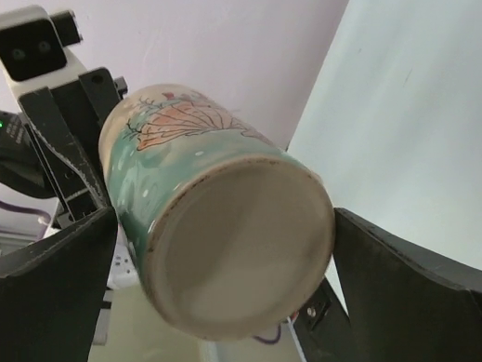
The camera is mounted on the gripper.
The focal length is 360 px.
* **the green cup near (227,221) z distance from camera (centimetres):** 11.9
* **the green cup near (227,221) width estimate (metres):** 0.065
